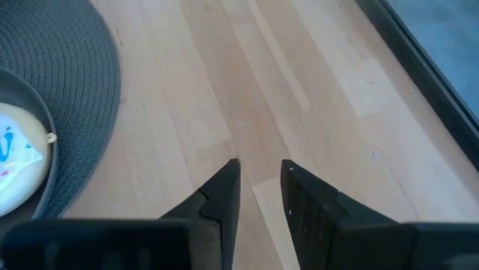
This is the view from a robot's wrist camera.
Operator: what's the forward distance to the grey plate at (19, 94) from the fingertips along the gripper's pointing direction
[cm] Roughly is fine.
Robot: The grey plate at (19, 94) is 10 centimeters ahead.
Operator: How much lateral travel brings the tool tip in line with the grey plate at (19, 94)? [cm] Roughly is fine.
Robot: My estimate is 19 centimeters to the left.
